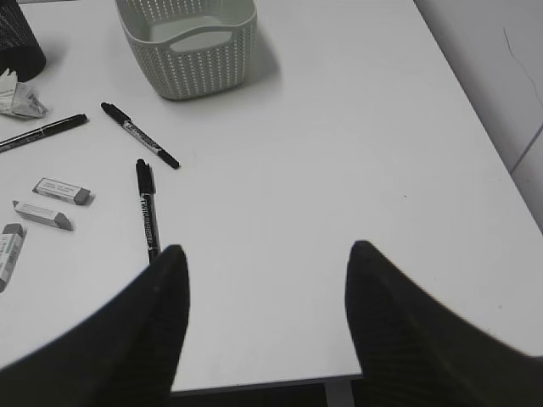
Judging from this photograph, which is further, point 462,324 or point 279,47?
point 279,47

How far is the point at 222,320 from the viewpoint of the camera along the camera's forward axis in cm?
34.9

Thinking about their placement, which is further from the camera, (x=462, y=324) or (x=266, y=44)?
(x=266, y=44)

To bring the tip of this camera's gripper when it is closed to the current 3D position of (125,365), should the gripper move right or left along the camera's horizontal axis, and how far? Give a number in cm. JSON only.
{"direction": "left", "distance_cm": 2.4}

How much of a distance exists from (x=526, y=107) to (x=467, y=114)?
63 mm

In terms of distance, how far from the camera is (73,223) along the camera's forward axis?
0.411m

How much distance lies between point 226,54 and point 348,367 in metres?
0.343

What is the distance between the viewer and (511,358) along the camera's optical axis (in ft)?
0.218

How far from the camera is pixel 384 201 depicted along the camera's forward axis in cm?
41.8

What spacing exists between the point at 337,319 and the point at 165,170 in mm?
235

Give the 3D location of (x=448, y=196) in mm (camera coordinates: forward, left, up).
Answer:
(420, -176, -9)

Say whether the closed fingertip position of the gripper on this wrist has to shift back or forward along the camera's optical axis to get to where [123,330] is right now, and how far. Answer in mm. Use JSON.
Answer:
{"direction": "back", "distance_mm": 44}

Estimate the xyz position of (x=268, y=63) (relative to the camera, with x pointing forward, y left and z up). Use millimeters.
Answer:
(555, 6, 165)

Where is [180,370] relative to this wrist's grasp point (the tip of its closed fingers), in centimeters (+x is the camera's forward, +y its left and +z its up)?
(20.5, 7.1, -11.7)

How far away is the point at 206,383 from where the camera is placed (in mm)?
320

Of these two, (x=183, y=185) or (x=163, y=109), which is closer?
(x=183, y=185)

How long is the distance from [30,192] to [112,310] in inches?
16.29

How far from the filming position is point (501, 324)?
13.48 inches

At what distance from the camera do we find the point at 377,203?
16.38 inches

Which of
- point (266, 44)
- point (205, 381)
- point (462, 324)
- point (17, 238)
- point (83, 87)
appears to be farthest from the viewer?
point (266, 44)

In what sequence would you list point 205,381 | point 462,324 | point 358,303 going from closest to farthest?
point 462,324 → point 358,303 → point 205,381

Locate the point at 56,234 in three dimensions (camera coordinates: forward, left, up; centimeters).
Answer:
(40.3, 20.8, -4.5)

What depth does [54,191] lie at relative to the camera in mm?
422

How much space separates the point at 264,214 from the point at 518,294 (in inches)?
9.17

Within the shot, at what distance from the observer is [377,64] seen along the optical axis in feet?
1.795

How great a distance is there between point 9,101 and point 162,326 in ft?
1.639

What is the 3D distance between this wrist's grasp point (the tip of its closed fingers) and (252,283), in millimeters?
254
